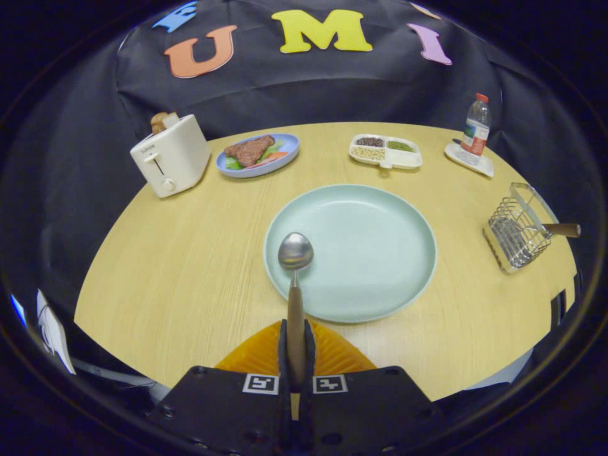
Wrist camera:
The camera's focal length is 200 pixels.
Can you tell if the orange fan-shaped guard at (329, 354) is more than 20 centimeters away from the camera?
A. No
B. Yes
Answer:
A
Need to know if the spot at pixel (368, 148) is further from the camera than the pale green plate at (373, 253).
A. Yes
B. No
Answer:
A
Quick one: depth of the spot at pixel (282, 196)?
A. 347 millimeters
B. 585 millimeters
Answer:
A
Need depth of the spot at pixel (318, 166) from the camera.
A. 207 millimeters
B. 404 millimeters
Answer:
B
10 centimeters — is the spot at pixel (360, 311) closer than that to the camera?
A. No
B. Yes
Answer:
A
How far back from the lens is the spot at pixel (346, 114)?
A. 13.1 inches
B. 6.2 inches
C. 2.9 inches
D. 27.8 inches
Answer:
D
